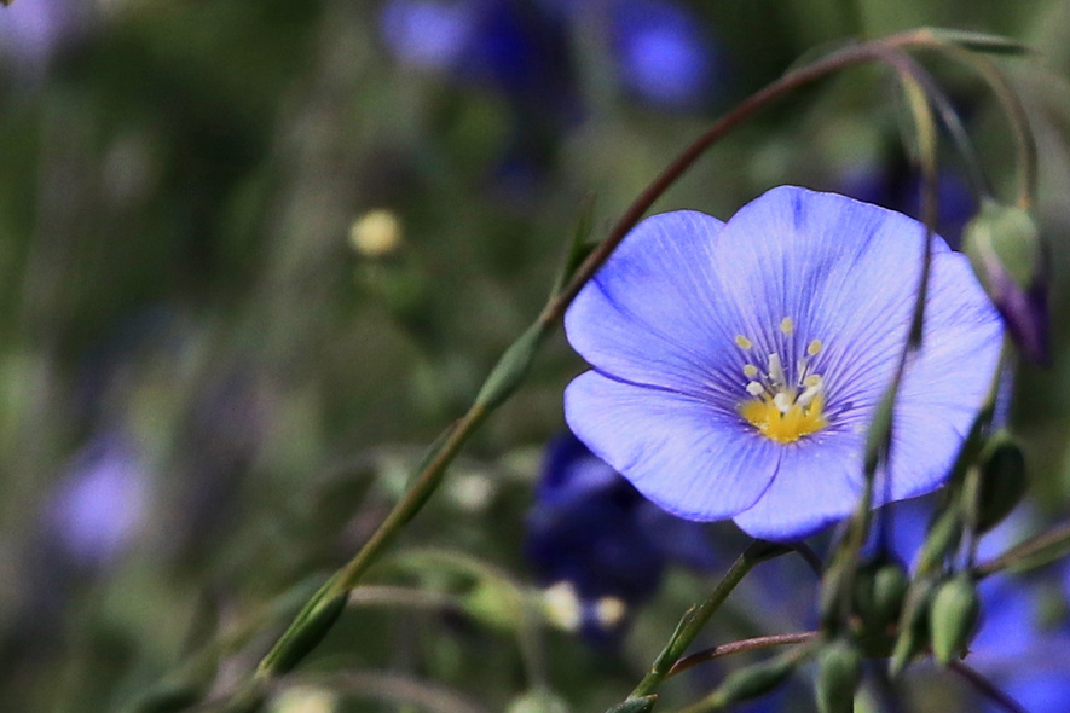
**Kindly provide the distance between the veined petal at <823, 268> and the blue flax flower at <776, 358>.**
Approximately 1.0cm.

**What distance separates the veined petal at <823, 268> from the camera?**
Approximately 20.2cm.

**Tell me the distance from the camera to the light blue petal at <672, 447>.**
Approximately 19.1cm.

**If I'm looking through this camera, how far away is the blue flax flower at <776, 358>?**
Approximately 21.0cm.

